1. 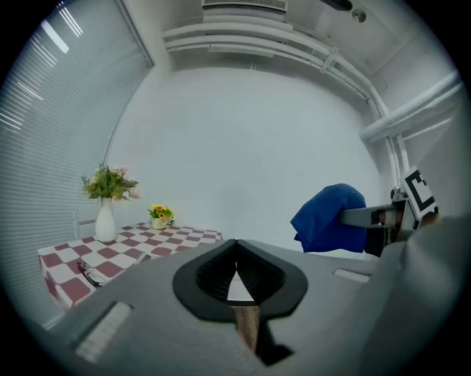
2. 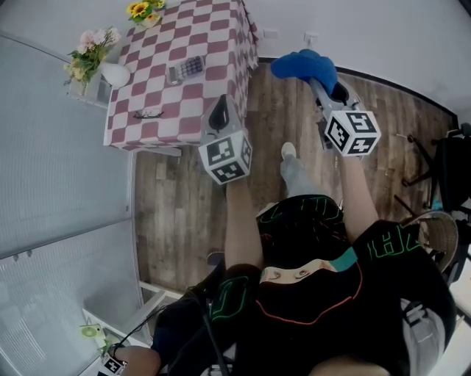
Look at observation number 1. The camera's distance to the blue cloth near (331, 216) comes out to 15.1 cm.
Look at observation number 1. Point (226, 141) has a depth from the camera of 87.8 cm.
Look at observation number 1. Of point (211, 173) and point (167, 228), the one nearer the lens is point (167, 228).
